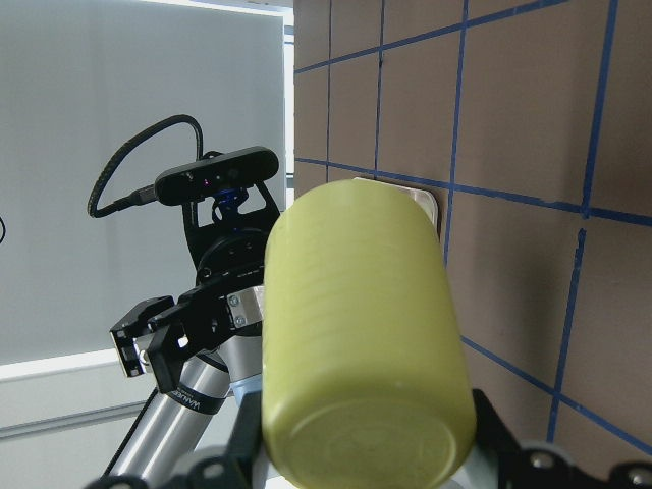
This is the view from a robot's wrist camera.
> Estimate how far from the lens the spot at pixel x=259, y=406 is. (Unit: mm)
142 millimeters
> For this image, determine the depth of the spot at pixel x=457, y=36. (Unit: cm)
71.8 centimeters
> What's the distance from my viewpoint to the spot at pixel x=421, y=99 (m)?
0.811 meters
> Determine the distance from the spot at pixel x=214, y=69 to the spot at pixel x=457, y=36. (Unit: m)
1.390 meters
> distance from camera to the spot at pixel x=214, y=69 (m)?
1.887 meters
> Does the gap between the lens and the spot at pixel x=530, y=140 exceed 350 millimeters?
yep
